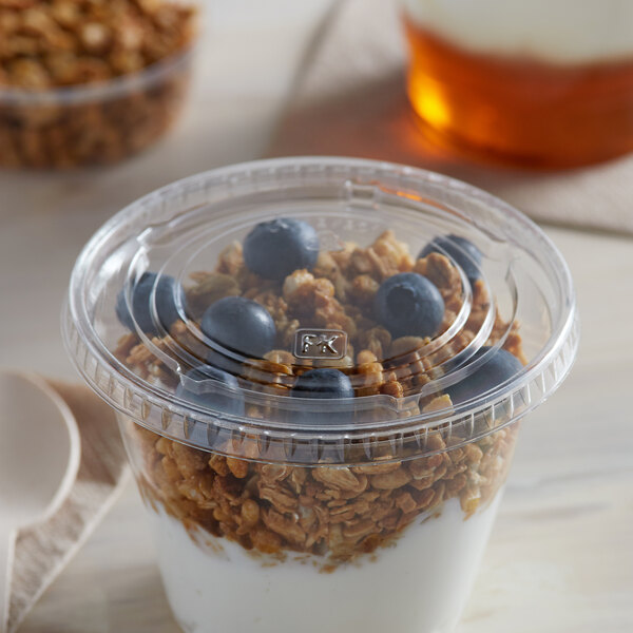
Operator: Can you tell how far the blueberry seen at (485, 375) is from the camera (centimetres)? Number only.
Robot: 29.0
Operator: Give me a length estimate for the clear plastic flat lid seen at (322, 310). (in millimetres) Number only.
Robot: 99
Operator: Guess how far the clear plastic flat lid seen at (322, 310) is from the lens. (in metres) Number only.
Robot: 0.300
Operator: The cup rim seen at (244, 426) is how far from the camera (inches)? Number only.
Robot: 10.9
